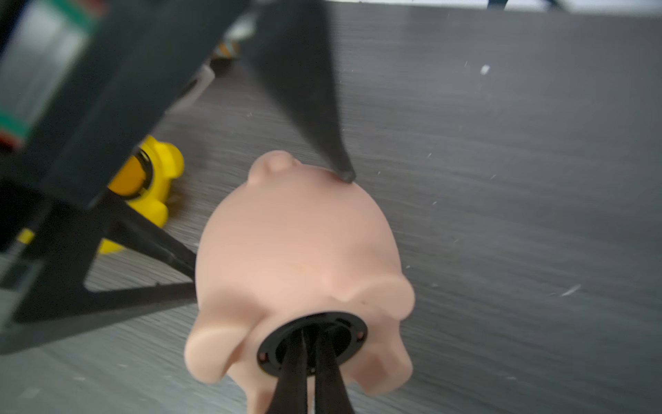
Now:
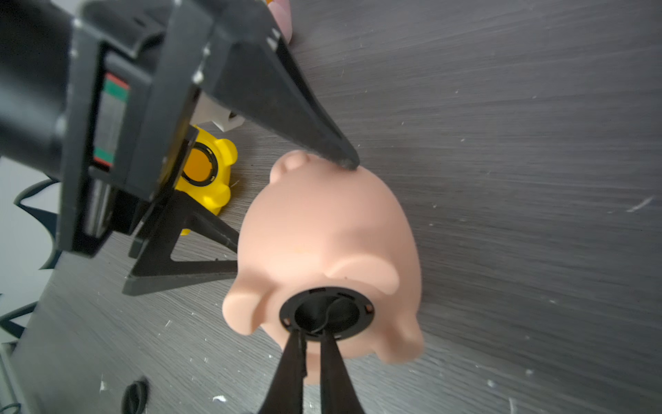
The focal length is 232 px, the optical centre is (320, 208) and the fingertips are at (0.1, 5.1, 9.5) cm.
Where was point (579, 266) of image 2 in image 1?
[532, 343]
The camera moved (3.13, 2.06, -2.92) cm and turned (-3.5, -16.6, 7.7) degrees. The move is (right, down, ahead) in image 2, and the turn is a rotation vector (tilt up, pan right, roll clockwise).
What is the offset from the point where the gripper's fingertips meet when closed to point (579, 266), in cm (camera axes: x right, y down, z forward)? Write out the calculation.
Same point in image 1: (532, 343)
Lens distortion: small
With the camera's turn undone = (532, 343) rotated by (3.5, 16.6, -7.7) degrees = (718, 332)
Shift in x = 718 - 579 = 139 px
Pixels from centre = 718 - 320 = 398 px
Depth = (focal length * move right - pixels from centre * move ahead) / shift = (232 * 3.13 - 398 * (-2.92)) / 139 = (726.16 - (-1162.16)) / 139 = 1888.32 / 139 = 13.6 cm
Right of the camera ≈ 15.3 cm
Down from the camera ≈ 3.1 cm
From the fingertips = (right, down, depth) - fingertips = (15.3, 3.1, 13.6) - (0.1, 5.1, 9.5) = (15.2, -2.0, 4.1) cm
Between the fingers? no
